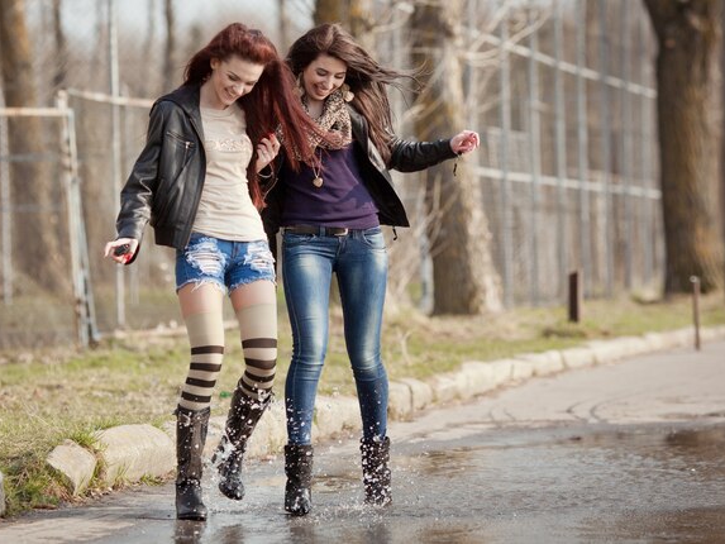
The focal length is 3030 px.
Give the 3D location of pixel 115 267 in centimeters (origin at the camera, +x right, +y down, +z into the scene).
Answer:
(-220, -4, 2698)

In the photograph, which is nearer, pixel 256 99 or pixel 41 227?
pixel 256 99

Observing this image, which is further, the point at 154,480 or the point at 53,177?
the point at 53,177

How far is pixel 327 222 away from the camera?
11.3m

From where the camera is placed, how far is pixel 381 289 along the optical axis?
1155cm

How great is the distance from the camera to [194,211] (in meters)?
10.7

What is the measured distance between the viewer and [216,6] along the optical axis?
33.3 metres

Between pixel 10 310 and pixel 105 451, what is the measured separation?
2236cm

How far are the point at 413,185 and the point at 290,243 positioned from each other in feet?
64.3

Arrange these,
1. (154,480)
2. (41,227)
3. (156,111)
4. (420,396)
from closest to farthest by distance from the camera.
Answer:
(156,111), (154,480), (420,396), (41,227)

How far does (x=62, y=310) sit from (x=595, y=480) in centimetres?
2174

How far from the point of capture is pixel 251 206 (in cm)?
1108

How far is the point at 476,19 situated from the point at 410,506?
24.9m

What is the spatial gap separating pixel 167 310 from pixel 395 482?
15897 millimetres

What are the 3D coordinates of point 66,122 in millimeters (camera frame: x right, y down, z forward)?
(-2265, -1147, 23157)

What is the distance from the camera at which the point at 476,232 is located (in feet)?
96.3

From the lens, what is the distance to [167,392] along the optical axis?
17.0 meters

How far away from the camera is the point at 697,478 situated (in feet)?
41.4

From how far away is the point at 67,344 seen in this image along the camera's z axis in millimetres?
24157

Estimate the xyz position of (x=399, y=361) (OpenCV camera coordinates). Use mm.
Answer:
(255, 620, 21047)

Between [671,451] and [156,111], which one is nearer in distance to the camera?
[156,111]

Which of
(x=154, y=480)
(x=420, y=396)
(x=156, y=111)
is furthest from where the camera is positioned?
(x=420, y=396)

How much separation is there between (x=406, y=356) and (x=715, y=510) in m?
10.3
